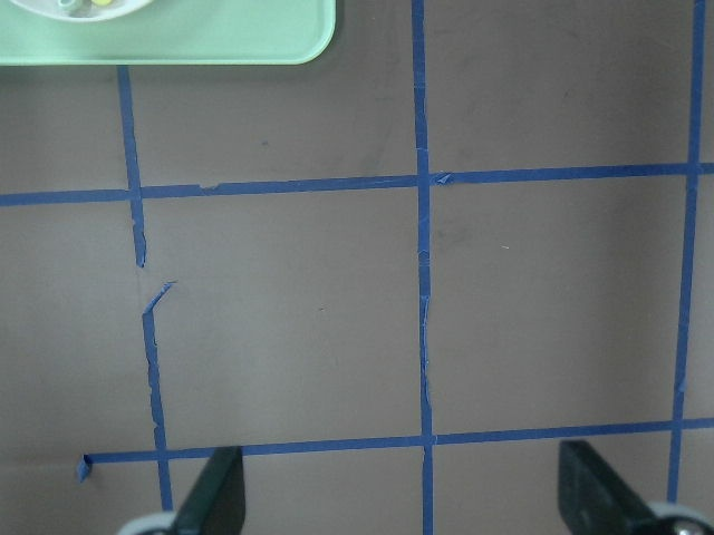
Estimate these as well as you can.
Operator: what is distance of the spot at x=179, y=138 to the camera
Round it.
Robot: Roughly 44 cm.
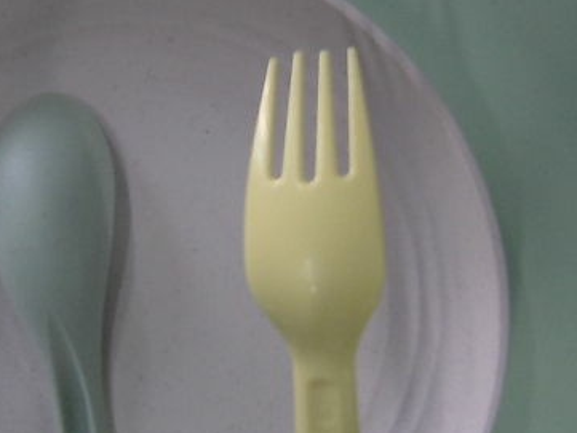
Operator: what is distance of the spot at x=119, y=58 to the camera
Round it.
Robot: Roughly 20 cm.
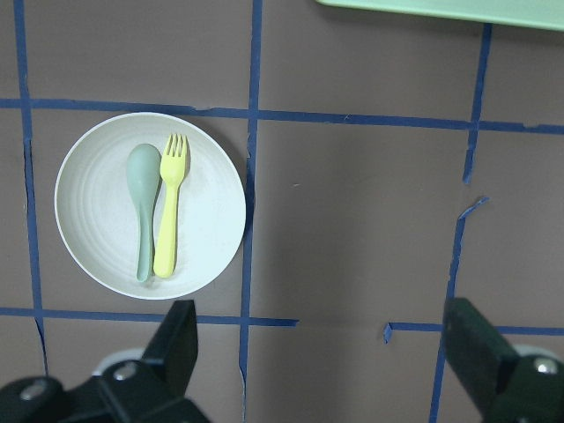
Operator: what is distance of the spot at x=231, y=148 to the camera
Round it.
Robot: Roughly 45 cm.
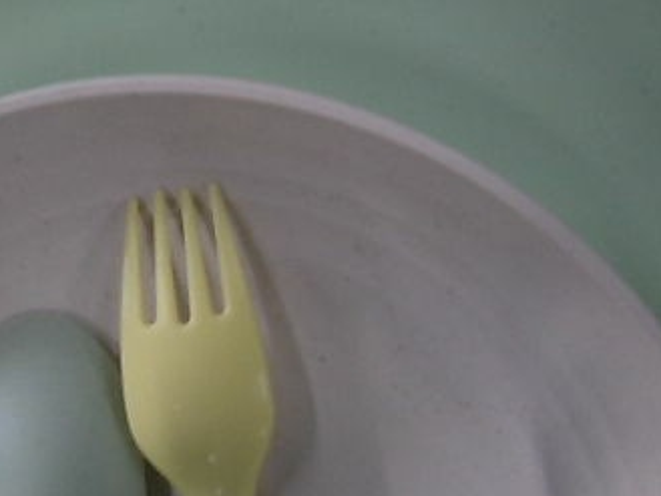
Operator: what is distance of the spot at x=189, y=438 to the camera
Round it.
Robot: Roughly 16 cm.
